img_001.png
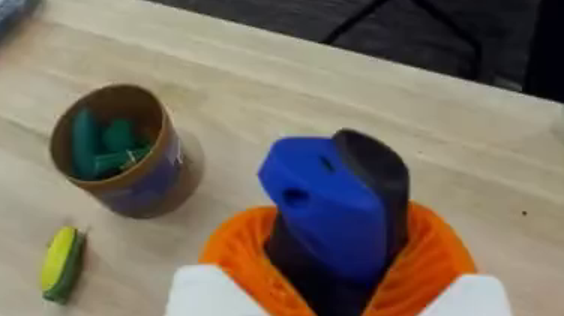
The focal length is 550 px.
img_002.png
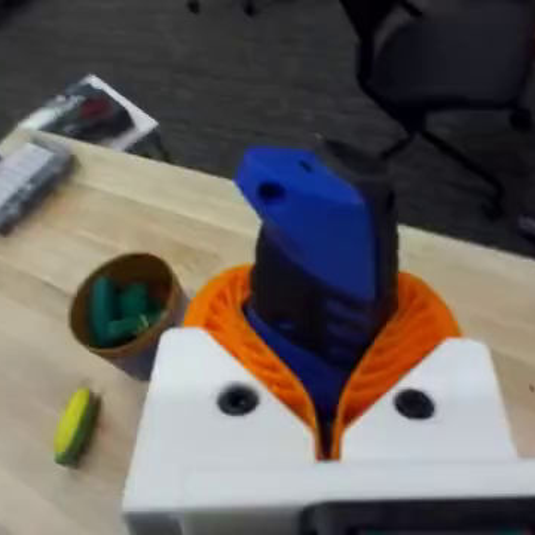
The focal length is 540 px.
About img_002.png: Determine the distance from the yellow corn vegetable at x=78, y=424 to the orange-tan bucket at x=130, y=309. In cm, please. 15.0 cm
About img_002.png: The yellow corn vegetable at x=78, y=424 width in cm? 4.2 cm
